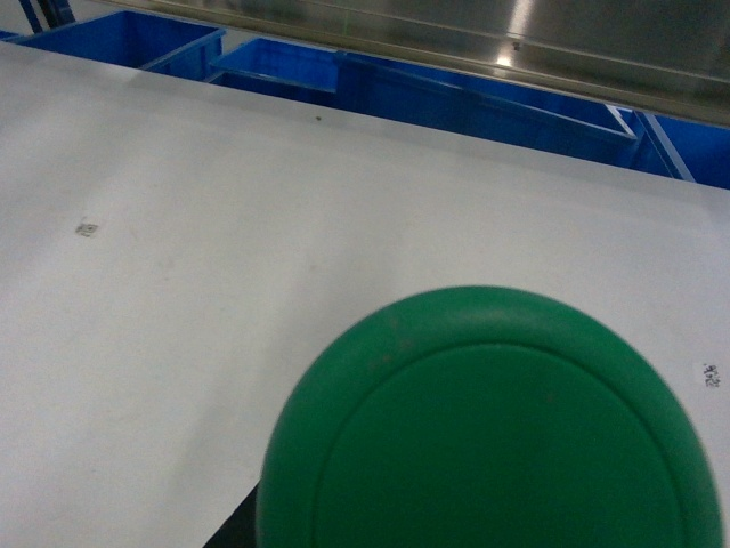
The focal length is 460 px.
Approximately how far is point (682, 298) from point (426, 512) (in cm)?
38.4

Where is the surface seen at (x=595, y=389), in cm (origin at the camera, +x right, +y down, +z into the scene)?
(3.1, 1.5, 6.2)

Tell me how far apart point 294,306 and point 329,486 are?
0.259 m

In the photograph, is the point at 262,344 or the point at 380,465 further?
the point at 262,344

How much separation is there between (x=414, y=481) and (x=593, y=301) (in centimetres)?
33.0

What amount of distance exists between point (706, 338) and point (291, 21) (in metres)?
0.420

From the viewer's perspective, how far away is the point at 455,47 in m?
0.380

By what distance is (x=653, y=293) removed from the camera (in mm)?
361

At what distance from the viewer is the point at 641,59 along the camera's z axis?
0.356m

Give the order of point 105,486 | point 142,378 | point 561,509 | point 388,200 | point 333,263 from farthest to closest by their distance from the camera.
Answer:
1. point 388,200
2. point 333,263
3. point 142,378
4. point 105,486
5. point 561,509

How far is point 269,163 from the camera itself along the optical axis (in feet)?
1.364

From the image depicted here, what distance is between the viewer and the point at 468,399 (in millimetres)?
63

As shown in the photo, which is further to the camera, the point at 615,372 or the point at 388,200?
the point at 388,200

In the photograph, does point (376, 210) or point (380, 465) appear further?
point (376, 210)

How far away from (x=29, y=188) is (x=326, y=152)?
0.249 metres

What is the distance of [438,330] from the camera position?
0.065m

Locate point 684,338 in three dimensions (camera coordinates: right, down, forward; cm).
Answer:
(23.1, 4.1, 33.4)

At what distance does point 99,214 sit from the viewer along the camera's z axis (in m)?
0.357

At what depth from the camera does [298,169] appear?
1.360 feet

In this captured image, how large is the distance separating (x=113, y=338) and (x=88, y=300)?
3.9cm

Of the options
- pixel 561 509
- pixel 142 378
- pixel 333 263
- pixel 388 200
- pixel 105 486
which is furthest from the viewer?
pixel 388 200

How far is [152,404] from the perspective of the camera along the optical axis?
263 mm

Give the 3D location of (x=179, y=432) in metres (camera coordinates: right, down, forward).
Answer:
(-0.108, 0.084, 0.255)
